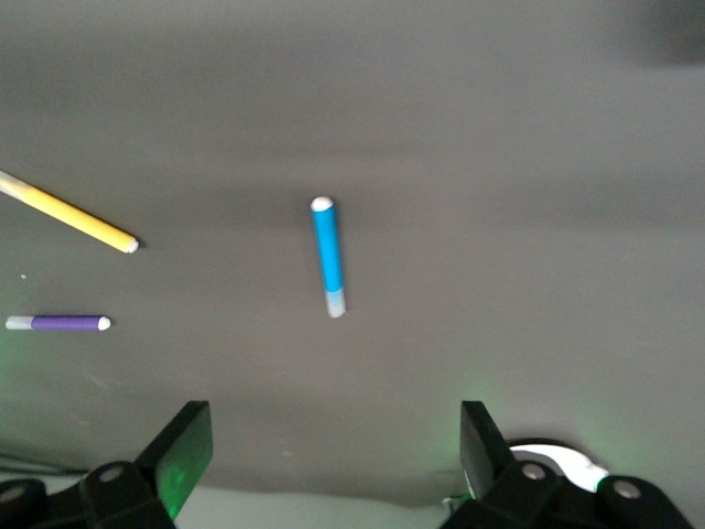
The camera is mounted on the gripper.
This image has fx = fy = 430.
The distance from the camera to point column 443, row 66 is 27.1 centimeters.
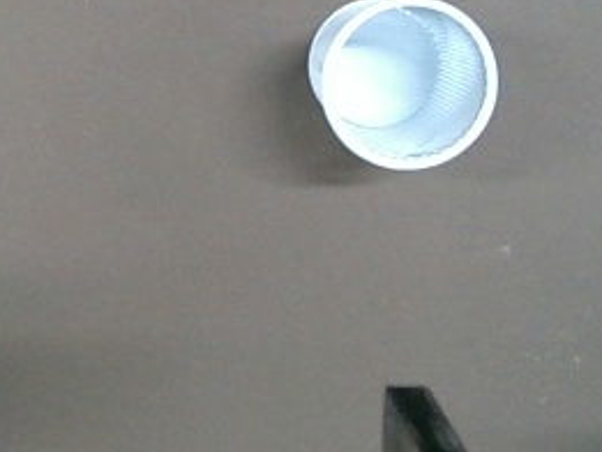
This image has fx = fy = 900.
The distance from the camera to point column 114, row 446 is 60.5 centimeters.
